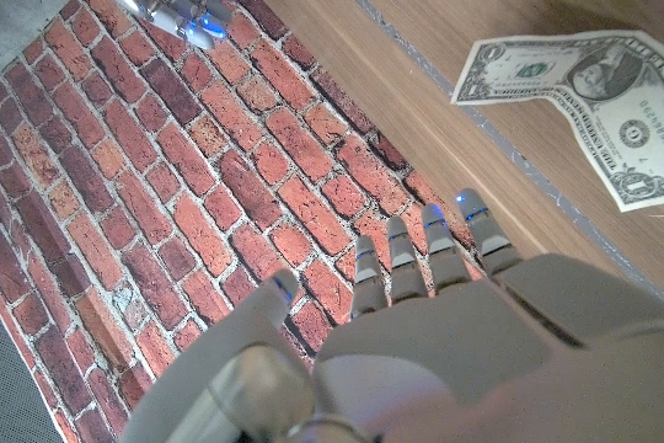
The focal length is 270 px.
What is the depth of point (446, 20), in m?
0.22
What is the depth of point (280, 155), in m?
0.56
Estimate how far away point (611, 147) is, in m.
0.17
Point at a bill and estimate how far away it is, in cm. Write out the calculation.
Location: (605, 105)
Edge pixels: (586, 155), (658, 42)
Apparent span = √((658 - 586)² + (155 - 42)²) = 134 px
Real span ≈ 7.4 cm
Distance = focal length · real span / apparent span = 270 · 7.4 / 134 = 14.9 cm
